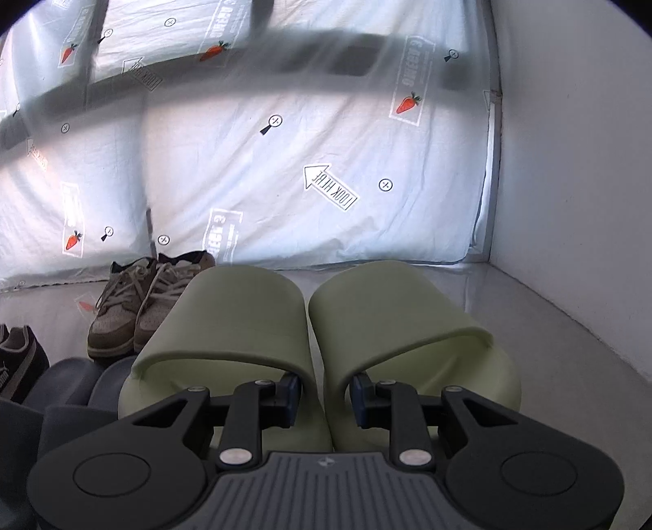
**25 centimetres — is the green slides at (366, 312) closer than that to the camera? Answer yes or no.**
Yes

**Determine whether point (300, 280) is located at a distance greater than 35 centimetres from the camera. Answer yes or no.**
Yes

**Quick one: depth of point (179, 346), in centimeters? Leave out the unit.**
11.2

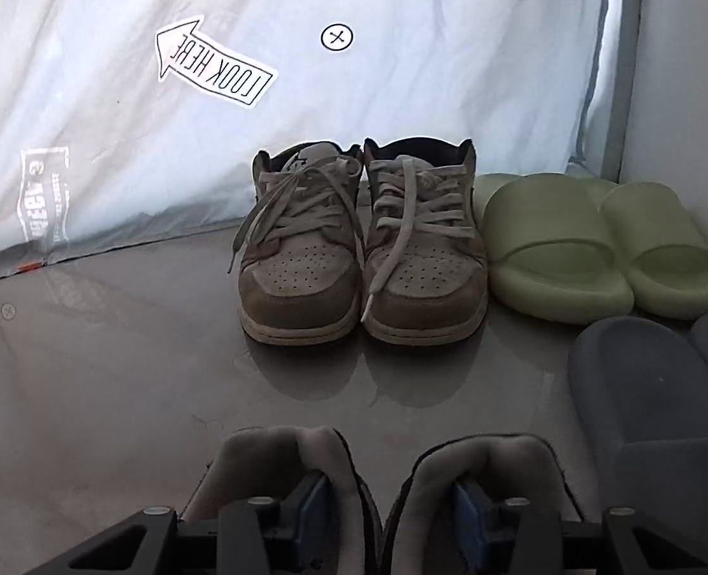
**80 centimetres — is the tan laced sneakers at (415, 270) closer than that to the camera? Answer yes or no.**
Yes

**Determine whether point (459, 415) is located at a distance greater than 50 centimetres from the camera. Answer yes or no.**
No

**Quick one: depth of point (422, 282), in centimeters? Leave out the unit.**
30.4

